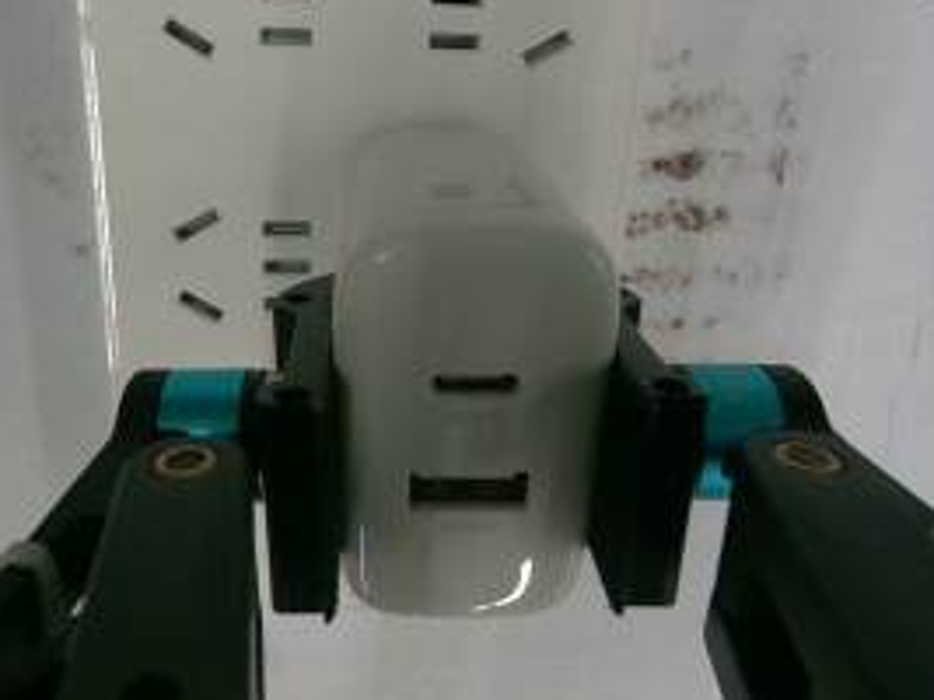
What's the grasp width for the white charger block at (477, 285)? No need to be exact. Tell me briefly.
Just about 29 mm.

